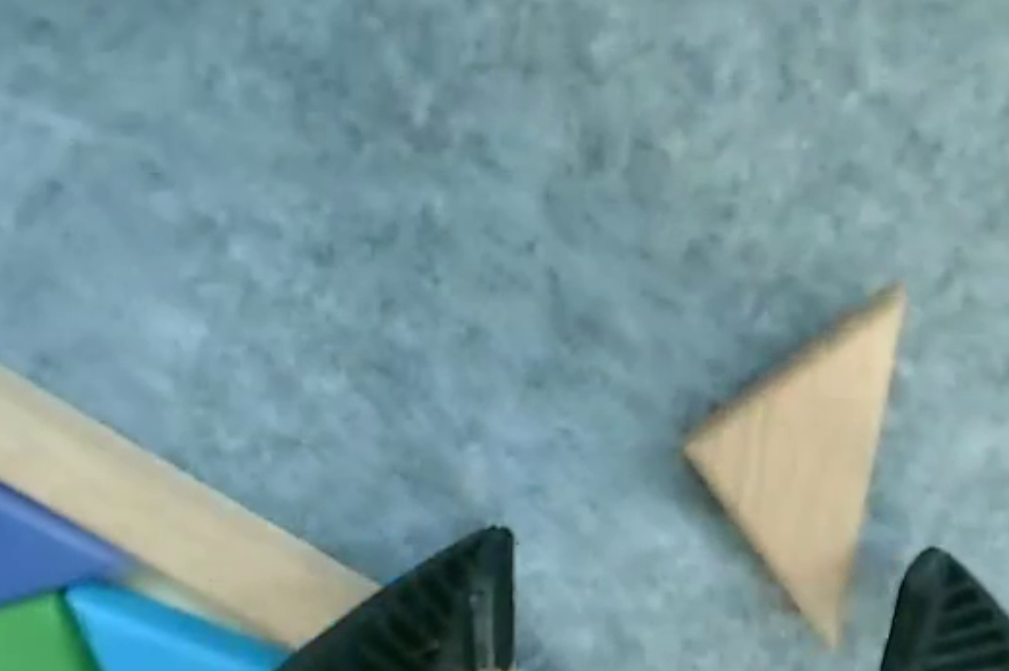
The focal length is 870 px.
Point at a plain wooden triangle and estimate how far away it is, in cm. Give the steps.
Location: (812, 447)
Edge pixels: (692, 431), (871, 466)
Span in the image = √((871 − 692)² + (466 − 431)²) = 182 px
Actual span ≈ 2.3 cm
Distance = focal length × actual span / span in the image = 870 × 2.3 / 182 = 11.0 cm
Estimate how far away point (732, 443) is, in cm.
11.3
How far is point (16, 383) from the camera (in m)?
0.114
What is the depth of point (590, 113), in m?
0.115
